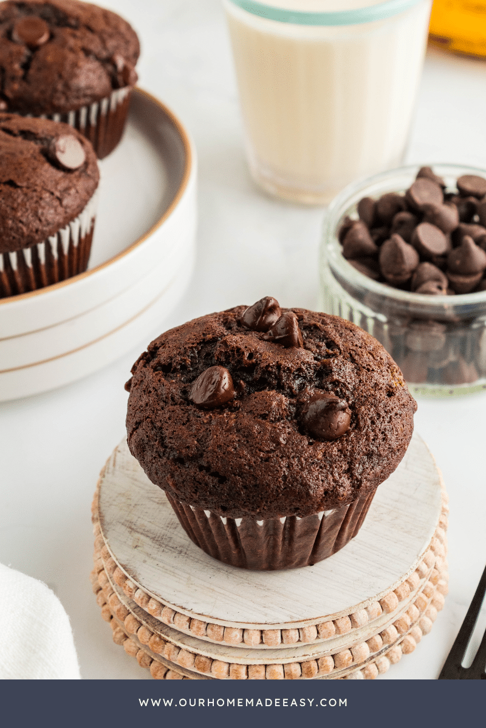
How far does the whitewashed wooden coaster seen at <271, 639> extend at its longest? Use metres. Probably 0.103 m.
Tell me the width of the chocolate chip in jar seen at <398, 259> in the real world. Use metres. About 0.014 m, judging by the image.
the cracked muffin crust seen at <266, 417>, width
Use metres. Approximately 0.080 m.
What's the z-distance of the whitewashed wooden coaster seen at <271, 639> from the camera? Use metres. Roughly 0.326 m from the viewpoint.
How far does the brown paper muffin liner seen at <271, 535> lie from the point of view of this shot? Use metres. Around 0.328 m.
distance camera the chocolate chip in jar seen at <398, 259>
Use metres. Maybe 0.419 m.
